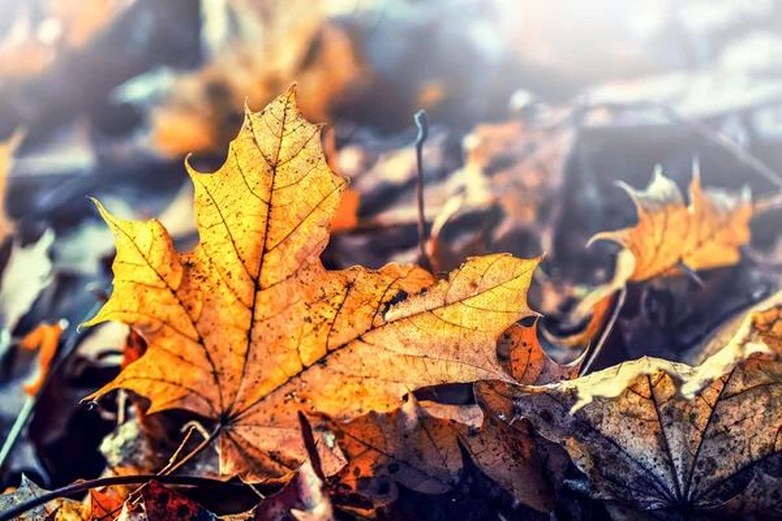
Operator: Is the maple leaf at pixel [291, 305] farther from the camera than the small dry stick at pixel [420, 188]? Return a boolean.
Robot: false
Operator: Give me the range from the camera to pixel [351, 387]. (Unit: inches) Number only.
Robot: 8
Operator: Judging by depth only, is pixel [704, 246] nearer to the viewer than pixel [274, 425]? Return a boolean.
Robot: false
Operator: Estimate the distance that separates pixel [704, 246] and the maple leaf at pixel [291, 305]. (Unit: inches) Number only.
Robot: 6
